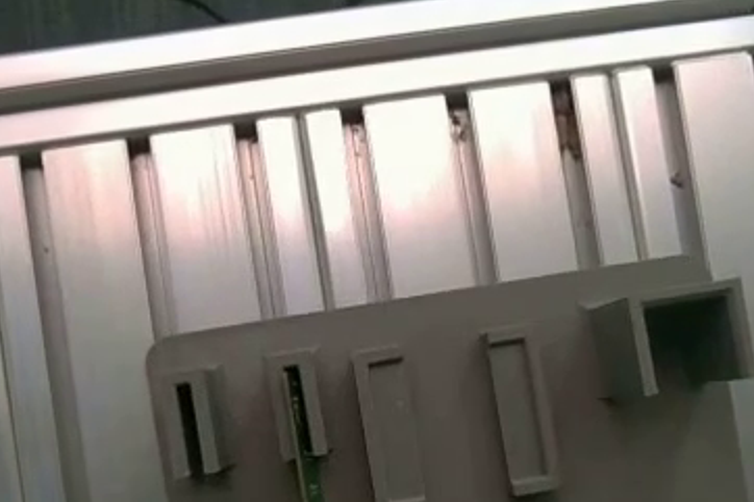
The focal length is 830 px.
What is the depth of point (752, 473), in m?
0.31
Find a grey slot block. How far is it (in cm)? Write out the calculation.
Pixel: (511, 353)
Endpoints: (509, 327), (537, 493)
Size in the image = √((537 - 509)² + (493 - 327)²) = 168 px
Real size ≈ 5.8 cm
Depth = focal length · real size / size in the image = 830 · 5.8 / 168 = 28.7 cm
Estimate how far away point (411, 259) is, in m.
0.30
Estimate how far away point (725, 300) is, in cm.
26.4
